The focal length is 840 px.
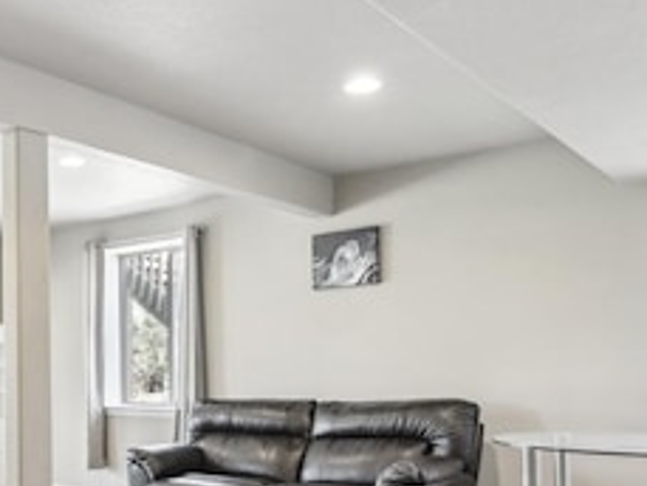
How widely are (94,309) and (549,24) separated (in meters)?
5.09

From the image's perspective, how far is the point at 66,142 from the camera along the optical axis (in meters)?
3.96

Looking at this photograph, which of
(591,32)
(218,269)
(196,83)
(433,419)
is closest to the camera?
(591,32)

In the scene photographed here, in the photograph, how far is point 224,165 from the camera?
202 inches

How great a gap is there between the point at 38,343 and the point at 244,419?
8.55 feet

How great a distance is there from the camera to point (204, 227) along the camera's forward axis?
6829 millimetres

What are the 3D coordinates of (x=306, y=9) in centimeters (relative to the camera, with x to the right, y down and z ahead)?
(-10, -85, 343)

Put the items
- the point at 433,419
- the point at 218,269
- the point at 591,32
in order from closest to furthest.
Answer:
the point at 591,32 < the point at 433,419 < the point at 218,269

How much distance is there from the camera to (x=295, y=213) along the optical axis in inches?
244

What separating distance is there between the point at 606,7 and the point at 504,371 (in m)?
3.15

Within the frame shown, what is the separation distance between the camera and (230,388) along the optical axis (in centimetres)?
655

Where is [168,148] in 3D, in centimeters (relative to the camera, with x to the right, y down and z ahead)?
(-85, -51, 461)

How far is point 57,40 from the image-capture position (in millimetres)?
3450

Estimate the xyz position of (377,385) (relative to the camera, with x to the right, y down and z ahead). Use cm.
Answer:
(34, 100, 600)

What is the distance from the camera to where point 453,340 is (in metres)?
5.80

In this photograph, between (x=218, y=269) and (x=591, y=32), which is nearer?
(x=591, y=32)

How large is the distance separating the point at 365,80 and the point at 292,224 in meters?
2.28

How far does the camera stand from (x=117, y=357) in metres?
7.25

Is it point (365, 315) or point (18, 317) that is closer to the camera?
point (18, 317)

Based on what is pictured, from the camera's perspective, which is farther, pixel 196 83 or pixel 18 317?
pixel 196 83

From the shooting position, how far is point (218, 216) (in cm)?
679

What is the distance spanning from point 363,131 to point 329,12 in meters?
1.77

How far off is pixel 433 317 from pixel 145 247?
102 inches
